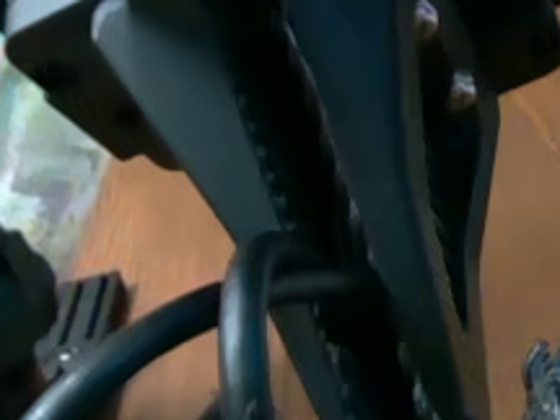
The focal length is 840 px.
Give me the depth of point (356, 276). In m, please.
0.116 m
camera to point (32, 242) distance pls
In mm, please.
1111 mm
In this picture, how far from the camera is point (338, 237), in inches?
5.0 in
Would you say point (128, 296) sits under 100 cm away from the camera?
Yes
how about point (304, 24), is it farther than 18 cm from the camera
No
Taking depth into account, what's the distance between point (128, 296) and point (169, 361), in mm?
111 mm
